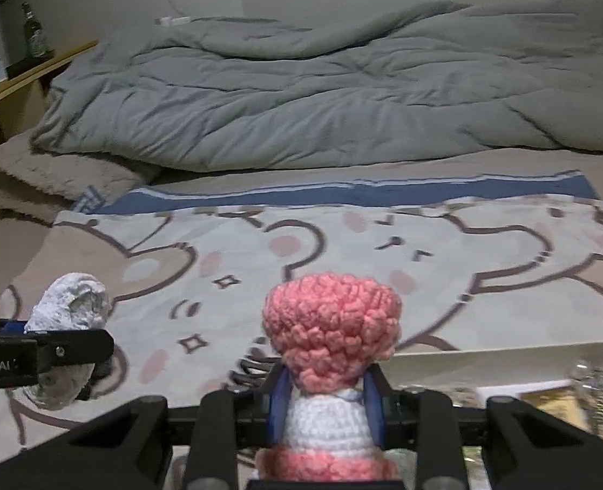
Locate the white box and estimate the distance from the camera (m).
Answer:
(526,362), 0.305 m

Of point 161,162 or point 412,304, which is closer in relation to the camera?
point 412,304

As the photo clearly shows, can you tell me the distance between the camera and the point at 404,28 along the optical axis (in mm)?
921

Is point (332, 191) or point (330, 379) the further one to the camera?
point (332, 191)

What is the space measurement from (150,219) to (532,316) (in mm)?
589

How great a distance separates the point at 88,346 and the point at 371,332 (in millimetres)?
140

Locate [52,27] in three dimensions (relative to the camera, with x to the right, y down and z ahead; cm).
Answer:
(-95.4, -83.8, 114.5)

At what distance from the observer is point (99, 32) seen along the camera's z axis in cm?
117.0

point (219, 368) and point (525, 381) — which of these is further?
point (219, 368)

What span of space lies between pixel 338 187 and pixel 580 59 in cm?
71.7

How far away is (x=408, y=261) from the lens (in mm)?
489

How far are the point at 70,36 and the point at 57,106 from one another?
774 millimetres

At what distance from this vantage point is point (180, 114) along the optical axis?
76.8 cm

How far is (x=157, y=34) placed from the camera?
3.032 ft

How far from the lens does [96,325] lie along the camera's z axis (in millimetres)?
195

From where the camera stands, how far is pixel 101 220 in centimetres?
66.0

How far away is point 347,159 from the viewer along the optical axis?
74.2 cm

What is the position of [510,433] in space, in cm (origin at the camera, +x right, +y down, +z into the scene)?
(4.2, 3.8, 6.7)
